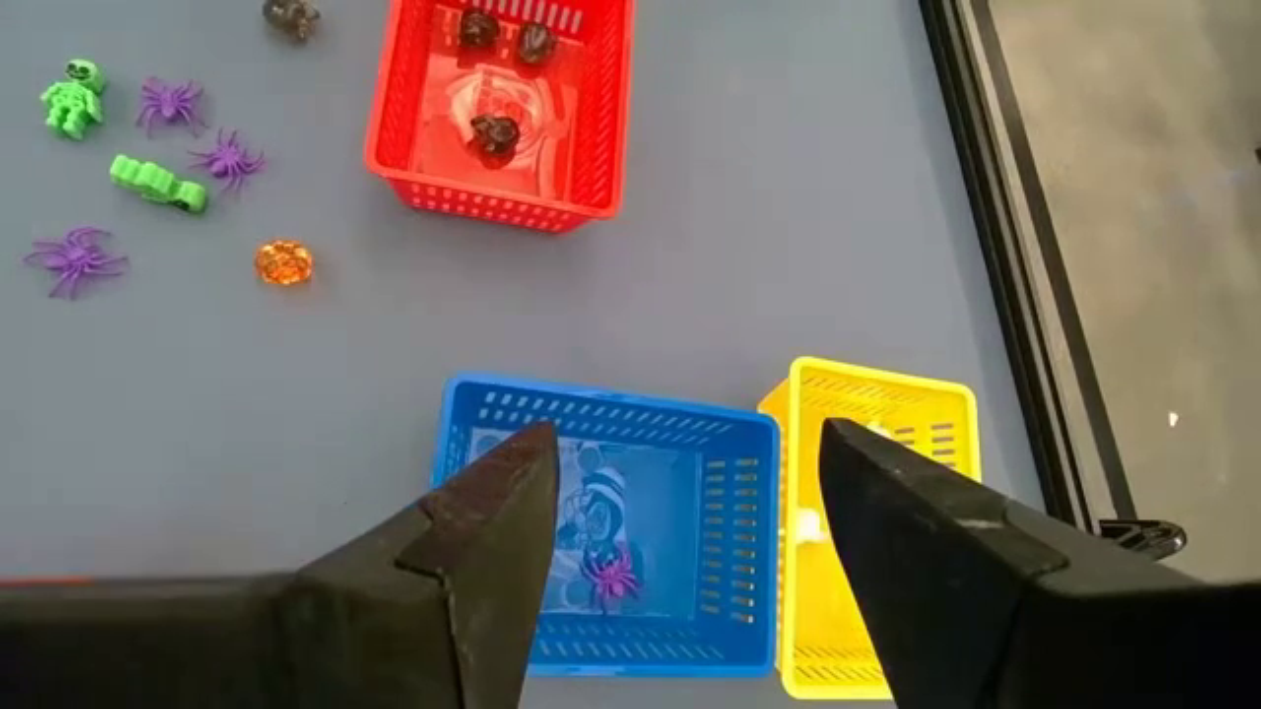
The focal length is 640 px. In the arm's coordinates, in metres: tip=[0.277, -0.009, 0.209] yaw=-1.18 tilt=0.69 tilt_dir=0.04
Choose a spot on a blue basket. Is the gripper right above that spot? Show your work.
Blue basket: pixel (605, 526)
Going straight down, the gripper lands at: (523, 510)
Gap right in the image ≈ 0.040 m
Gap up in the image ≈ -0.007 m
Image right, in the arm's axes = (cos(yaw), sin(yaw)) = (cos(-1.18), sin(-1.18)) = (0.381, -0.925)
Image up, in the arm's axes = (-sin(yaw), cos(yaw)) = (0.925, 0.381)
Move = gap right × image right + gap up × image up = 0.040 × (0.381, -0.925) + (-0.007) × (0.925, 0.381) = (0.009, -0.040) m
Target = tip + move = (0.277, -0.009) + (0.009, -0.040) = (0.286, -0.049) m
Distance to move = √(0.009² + (-0.040)²) = 0.041 m
Lined up (within 0.02 m)? 0.041 ≥ 0.02, so no
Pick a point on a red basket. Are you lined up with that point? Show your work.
Red basket: pixel (507, 107)
Going straight down, the gripper lands at: (523, 510)
Gap right in the image ≈ -0.022 m
Gap up in the image ≈ 0.215 m
Image right, in the arm's axes = (cos(yaw), sin(yaw)) = (cos(-1.18), sin(-1.18)) = (0.381, -0.925)
Image up, in the arm's axes = (-sin(yaw), cos(yaw)) = (0.925, 0.381)
Move = gap right × image right + gap up × image up = -0.022 × (0.381, -0.925) + 0.215 × (0.925, 0.381) = (0.190, 0.102) m
Target = tip + move = (0.277, -0.009) + (0.190, 0.102) = (0.467, 0.093) m
Distance to move = √(0.190² + 0.102²) = 0.216 m
Lined up (within 0.02 m)? 0.216 ≥ 0.02, so no
